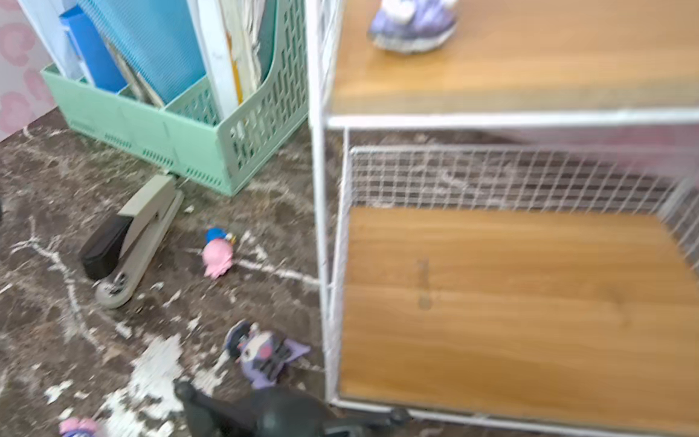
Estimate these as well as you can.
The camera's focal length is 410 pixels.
> How far does the camera sit from the shelves at (588, 45) (meters)? Format: JSON
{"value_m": 0.156}
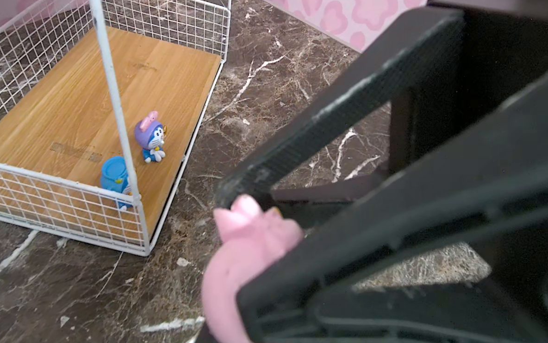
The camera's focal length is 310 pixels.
> How far does the camera sit from the bottom board at (96, 94) (meters)? Format: JSON
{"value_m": 0.360}
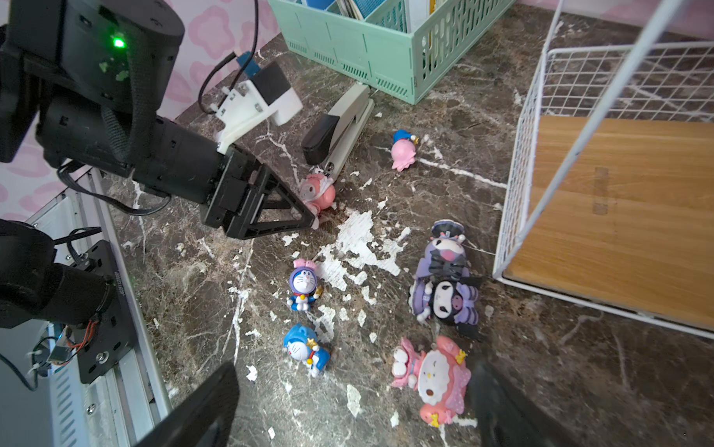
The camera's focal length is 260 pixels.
> How far does the camera sit from the blue toys at (303, 282) (meters)? Format: JSON
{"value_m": 0.273}
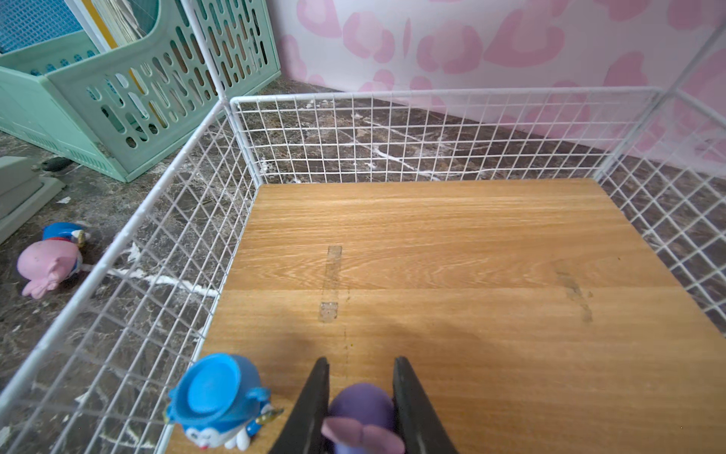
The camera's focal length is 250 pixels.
> How far does the camera sit from the bottom board at (452, 255) (meters)? Format: JSON
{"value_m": 0.175}
